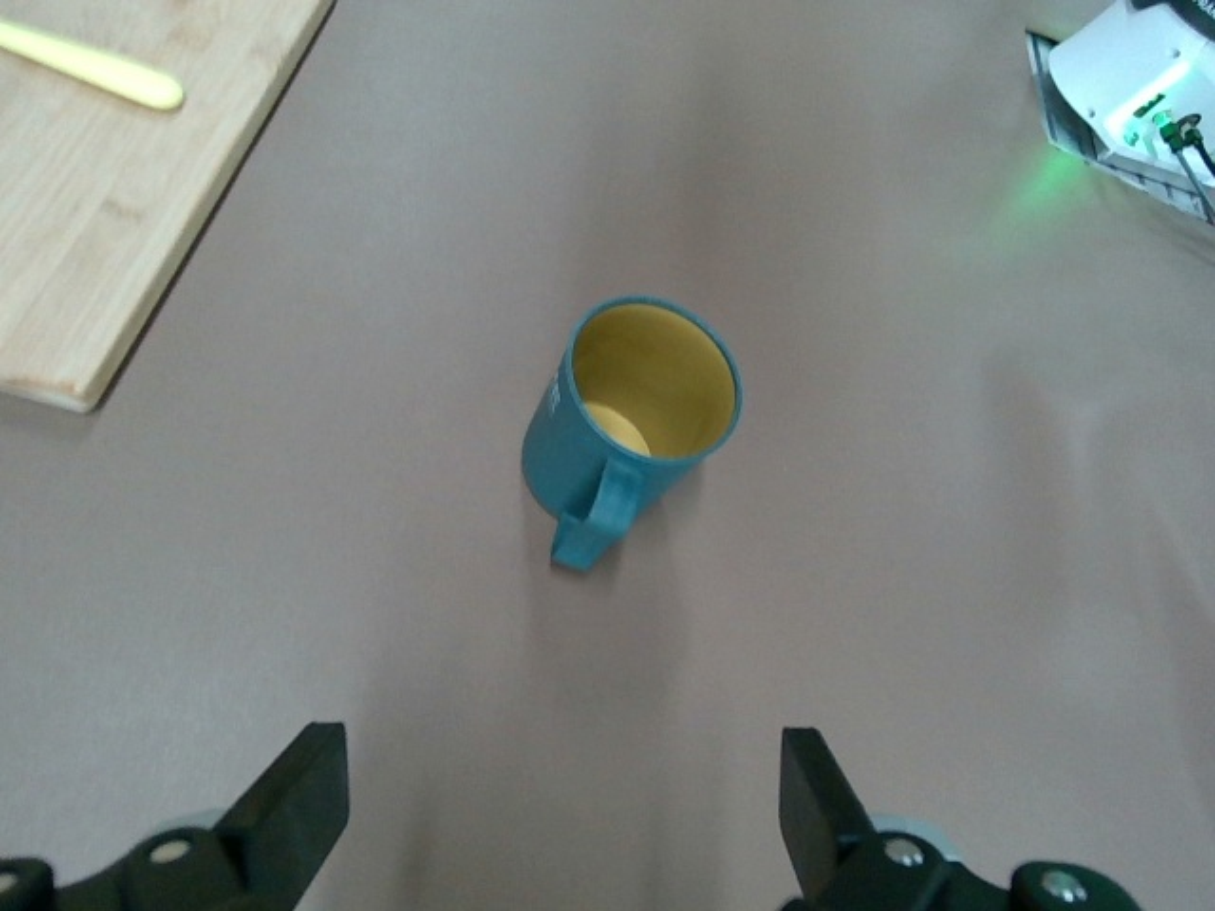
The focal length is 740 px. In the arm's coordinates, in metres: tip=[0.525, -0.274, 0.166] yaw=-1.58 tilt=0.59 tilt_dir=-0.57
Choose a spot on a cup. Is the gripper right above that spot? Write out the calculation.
Cup: pixel (642, 399)
Where the gripper would land: (458, 760)
Gap right in the image ≈ 0.076 m
Gap up in the image ≈ 0.169 m
Image right, in the arm's axes = (cos(yaw), sin(yaw)) = (cos(-1.58), sin(-1.58)) = (-0.009, -1.000)
Image up, in the arm's axes = (-sin(yaw), cos(yaw)) = (1.000, -0.009)
Move = gap right × image right + gap up × image up = 0.076 × (-0.009, -1.000) + 0.169 × (1.000, -0.009) = (0.168, -0.078) m
Goal = tip + move = (0.525, -0.274) + (0.168, -0.078) = (0.693, -0.352) m
Distance to move = √(0.168² + (-0.078)²) = 0.185 m
Lined up (within 0.02 m)? 0.185 ≥ 0.02, so no
